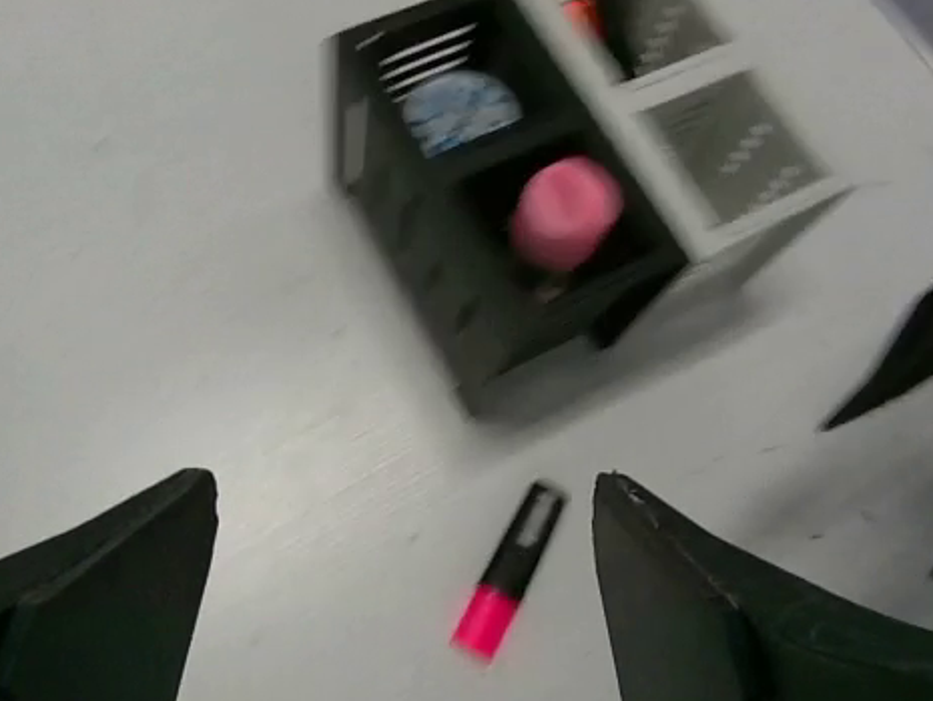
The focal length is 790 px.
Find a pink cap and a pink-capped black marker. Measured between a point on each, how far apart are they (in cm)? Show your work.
Pink cap: at (570, 201), depth ≈ 35.7 cm
Pink-capped black marker: at (504, 583), depth ≈ 43.9 cm
Difference in the image plane ≈ 19.3 cm
Depth difference = 43.9 - 35.7 = 8.2 cm
Distance = √(difference in the image plane² + depth difference²) = √(19.3² + 8.2²) = 21.0 cm
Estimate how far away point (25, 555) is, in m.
0.100
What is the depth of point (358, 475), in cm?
46.4
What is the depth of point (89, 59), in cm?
52.3
